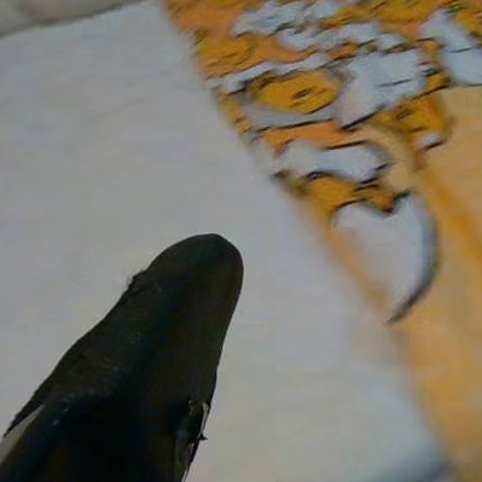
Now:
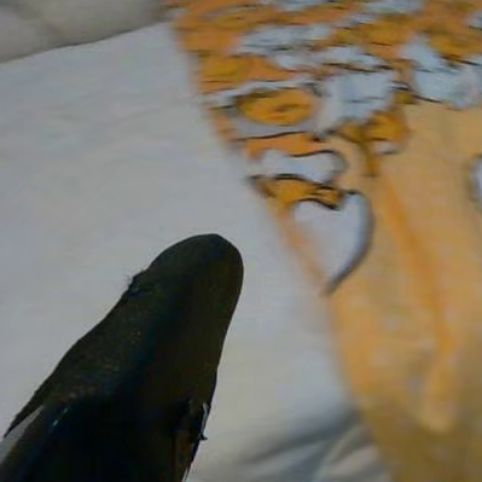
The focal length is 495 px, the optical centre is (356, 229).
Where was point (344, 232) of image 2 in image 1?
[404, 241]
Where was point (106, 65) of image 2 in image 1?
[92, 47]
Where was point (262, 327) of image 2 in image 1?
[320, 360]
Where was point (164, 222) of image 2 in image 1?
[183, 230]
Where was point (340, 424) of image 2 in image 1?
[426, 478]
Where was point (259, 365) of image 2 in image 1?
[323, 409]
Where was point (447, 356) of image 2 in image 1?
out of view
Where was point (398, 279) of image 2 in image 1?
[477, 299]
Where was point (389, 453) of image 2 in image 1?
out of view
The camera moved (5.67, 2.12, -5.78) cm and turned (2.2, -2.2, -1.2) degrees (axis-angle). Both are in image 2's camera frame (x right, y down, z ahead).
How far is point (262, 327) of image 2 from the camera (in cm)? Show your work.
In image 1: (320, 360)
Lens distortion: small
With the camera's turn undone = (320, 360) rotated by (-2.2, 2.2, 1.2) degrees = (336, 380)
Disparity in x = 336 − 262 = 74 px
Pixels from centre = 336 − 356 = -20 px
Depth = (focal length × move right − pixels from centre × move ahead) / disparity = (495 × 5.67 − (-20) × (-5.78)) / 74 = (2806.65 − 115.6) / 74 = 2691.05 / 74 = 36.4 cm
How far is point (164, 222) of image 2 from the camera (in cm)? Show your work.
In image 1: (183, 230)
Lens distortion: small
With the camera's turn undone = (183, 230) rotated by (-2.2, 2.2, 1.2) degrees = (204, 246)
Disparity in x = 204 − 164 = 40 px
Pixels from centre = 204 − 356 = -152 px
Depth = (focal length × move right − pixels from centre × move ahead) / disparity = (495 × 5.67 − (-152) × (-5.78)) / 40 = (2806.65 − 878.56) / 40 = 1928.09 / 40 = 48.2 cm
